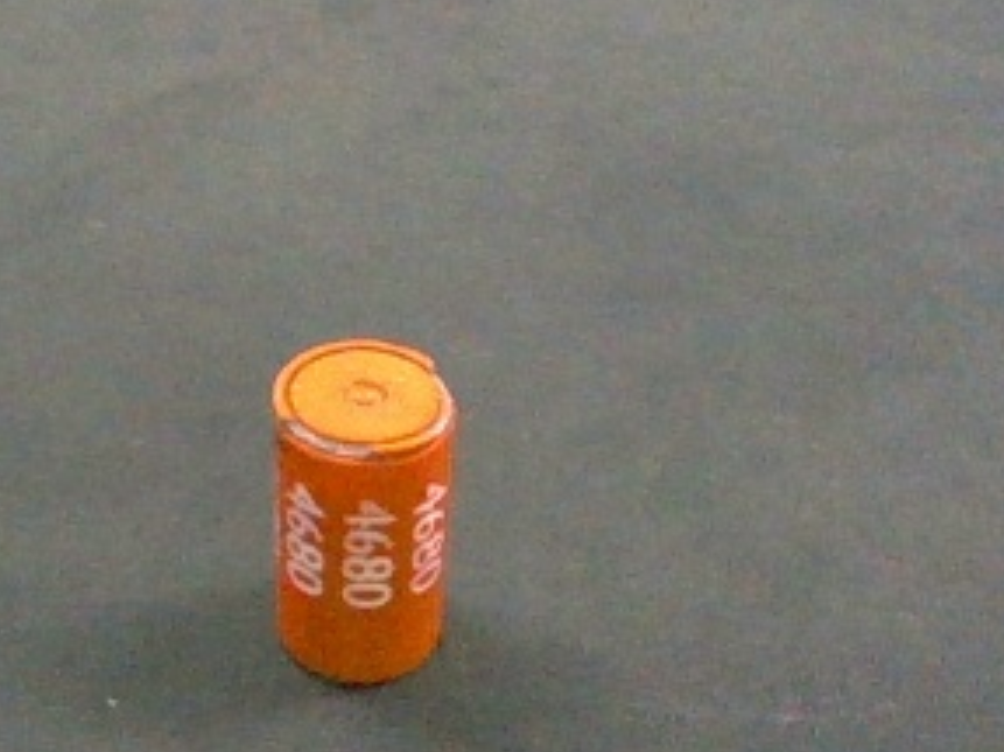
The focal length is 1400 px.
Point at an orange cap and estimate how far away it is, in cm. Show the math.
Pixel: (358, 512)
Endpoints: (363, 341), (363, 683)
Size in the image = 683 − 341 = 342 px
Real size ≈ 9.0 cm
Depth = focal length × real size / size in the image = 1400 × 9.0 / 342 = 36.8 cm
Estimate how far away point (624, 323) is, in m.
0.52
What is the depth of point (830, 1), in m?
0.84
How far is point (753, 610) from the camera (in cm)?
39.1
